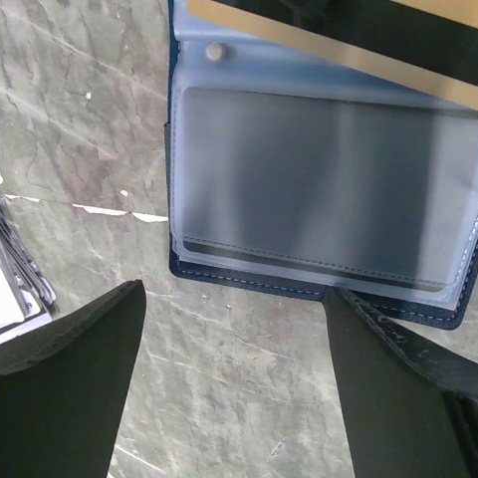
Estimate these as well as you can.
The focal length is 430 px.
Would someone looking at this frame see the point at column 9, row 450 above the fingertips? Nope.
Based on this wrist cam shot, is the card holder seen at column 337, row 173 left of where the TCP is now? Nope.
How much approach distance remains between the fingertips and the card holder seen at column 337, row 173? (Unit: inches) Approximately 0.6in.
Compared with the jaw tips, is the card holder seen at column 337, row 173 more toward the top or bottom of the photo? Top.
